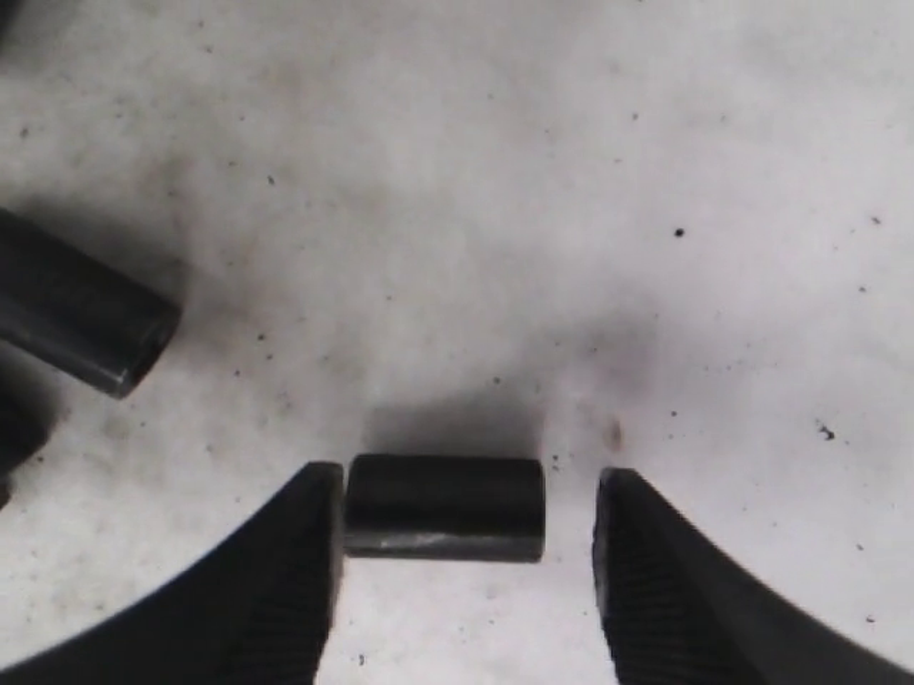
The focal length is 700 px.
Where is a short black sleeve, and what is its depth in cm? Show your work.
Pixel: (444, 507)
Endpoints: (442, 558), (445, 456)
Apparent size = √((445 - 442)² + (558 - 456)²) = 102 px
Actual size ≈ 1.7 cm
Distance = focal length × actual size / apparent size = 700 × 1.7 / 102 = 11.7 cm
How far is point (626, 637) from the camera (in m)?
0.102
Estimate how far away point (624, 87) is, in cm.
11.1
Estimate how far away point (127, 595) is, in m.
0.144
